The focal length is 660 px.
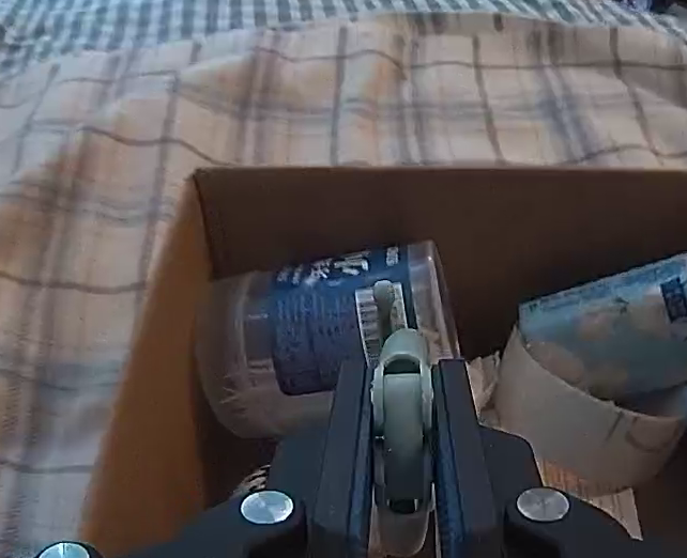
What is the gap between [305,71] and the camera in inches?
16.06

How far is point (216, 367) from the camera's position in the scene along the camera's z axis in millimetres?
223

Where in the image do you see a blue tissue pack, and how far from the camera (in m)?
(625, 326), 0.226 m

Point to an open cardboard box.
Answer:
(165,337)

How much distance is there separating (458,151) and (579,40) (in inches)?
5.55

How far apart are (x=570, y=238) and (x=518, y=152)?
0.509ft

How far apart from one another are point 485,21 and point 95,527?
41.9cm

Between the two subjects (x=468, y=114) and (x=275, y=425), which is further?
(x=468, y=114)

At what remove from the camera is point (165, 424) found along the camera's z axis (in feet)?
0.63

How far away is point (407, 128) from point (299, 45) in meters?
0.10

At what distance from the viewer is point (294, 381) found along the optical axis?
0.22 metres

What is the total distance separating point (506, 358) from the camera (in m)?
0.25

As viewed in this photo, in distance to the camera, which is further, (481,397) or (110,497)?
(481,397)

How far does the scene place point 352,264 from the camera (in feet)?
0.75

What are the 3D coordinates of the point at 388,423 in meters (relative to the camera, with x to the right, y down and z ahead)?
(0.007, 0.025, 0.110)

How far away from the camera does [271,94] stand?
0.40 m

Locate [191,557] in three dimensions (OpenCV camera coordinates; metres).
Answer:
(-0.019, 0.033, 0.073)

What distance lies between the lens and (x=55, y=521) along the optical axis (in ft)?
0.75

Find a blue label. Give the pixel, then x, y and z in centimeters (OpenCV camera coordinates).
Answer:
(315, 326), at (-0.9, 1.6, 21.6)

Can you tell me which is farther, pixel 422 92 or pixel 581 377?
pixel 422 92
